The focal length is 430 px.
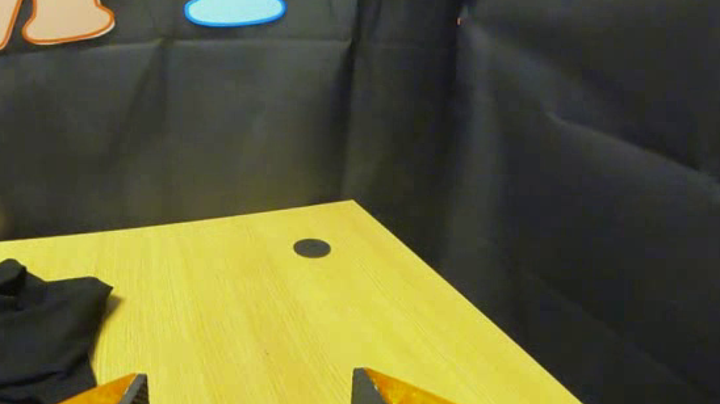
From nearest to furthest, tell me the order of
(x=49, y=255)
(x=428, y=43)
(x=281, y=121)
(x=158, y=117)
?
1. (x=49, y=255)
2. (x=158, y=117)
3. (x=281, y=121)
4. (x=428, y=43)

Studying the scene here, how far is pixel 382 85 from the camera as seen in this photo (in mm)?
777

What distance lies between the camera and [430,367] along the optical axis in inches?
14.64

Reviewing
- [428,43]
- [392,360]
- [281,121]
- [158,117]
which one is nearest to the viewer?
[392,360]

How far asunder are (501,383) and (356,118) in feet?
1.835

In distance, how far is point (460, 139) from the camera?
0.935 meters

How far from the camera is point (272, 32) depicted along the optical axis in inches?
25.10

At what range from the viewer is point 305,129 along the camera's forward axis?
721 millimetres

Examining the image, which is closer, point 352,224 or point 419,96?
point 352,224

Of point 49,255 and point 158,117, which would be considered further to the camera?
point 158,117

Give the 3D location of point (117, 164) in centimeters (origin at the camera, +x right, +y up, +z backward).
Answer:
(-36.8, 7.2, -59.2)

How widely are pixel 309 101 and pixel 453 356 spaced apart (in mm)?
505

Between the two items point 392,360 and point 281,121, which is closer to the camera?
point 392,360

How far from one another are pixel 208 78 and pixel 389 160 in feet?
1.274

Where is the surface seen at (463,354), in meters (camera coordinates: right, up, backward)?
(0.110, -0.164, -0.398)

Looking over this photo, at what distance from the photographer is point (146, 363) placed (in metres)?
0.327

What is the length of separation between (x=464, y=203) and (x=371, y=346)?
0.657 meters

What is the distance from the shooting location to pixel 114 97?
55.6 cm

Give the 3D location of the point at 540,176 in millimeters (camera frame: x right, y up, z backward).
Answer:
(370, 62, -824)

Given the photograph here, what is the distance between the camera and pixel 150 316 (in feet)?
1.311

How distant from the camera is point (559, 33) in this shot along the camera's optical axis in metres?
0.698

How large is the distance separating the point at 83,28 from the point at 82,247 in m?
0.376

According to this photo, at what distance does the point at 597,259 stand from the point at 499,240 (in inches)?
9.82
